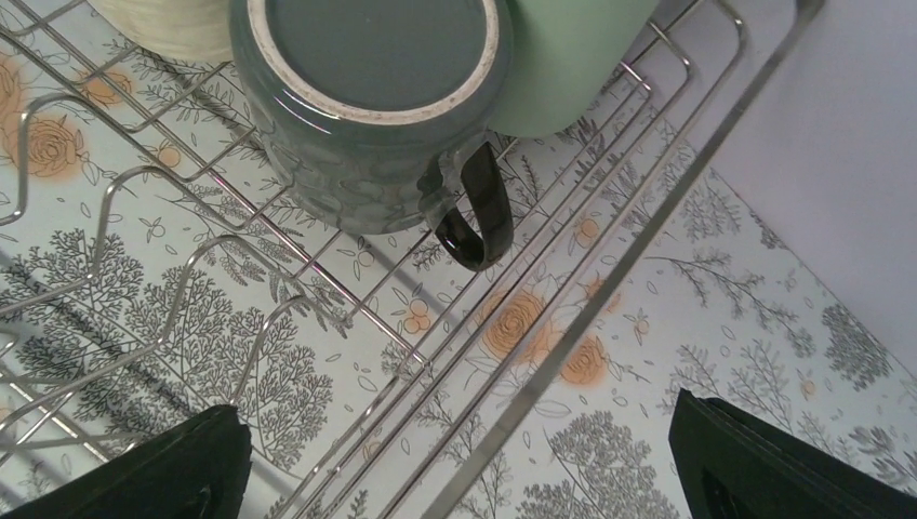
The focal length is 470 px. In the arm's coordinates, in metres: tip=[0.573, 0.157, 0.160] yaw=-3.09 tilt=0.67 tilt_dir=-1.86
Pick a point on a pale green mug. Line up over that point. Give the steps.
Pale green mug: at (574, 35)
Spot straight below the gripper: (401, 383)
Error right in the image ~ 0.050 m
Error up in the image ~ 0.127 m
Image right, in the arm's axes = (cos(yaw), sin(yaw)) = (cos(-3.09), sin(-3.09)) = (-0.999, -0.052)
Image up, in the arm's axes = (-sin(yaw), cos(yaw)) = (0.052, -0.999)
Move = error right * image right + error up * image up = 0.050 * (-0.999, -0.052) + 0.127 * (0.052, -0.999) = (-0.043, -0.129) m
New position = tip + move = (0.573, 0.157) + (-0.043, -0.129) = (0.530, 0.028) m
Length of the move = sqrt((-0.043)**2 + (-0.129)**2) = 0.136 m
Already lined up (within 0.02 m)? 0.136 >= 0.02, so no
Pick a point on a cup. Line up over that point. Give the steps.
Cup: at (373, 76)
Spot straight below the gripper: (401, 383)
Error right in the image ~ -0.021 m
Error up in the image ~ 0.091 m
Image right, in the arm's axes = (cos(yaw), sin(yaw)) = (cos(-3.09), sin(-3.09)) = (-0.999, -0.052)
Image up, in the arm's axes = (-sin(yaw), cos(yaw)) = (0.052, -0.999)
Move = error right * image right + error up * image up = -0.021 * (-0.999, -0.052) + 0.091 * (0.052, -0.999) = (0.026, -0.090) m
New position = tip + move = (0.573, 0.157) + (0.026, -0.090) = (0.599, 0.067) m
Length of the move = sqrt(0.026**2 + (-0.090)**2) = 0.094 m
Already lined up (within 0.02 m)? 0.094 >= 0.02, so no
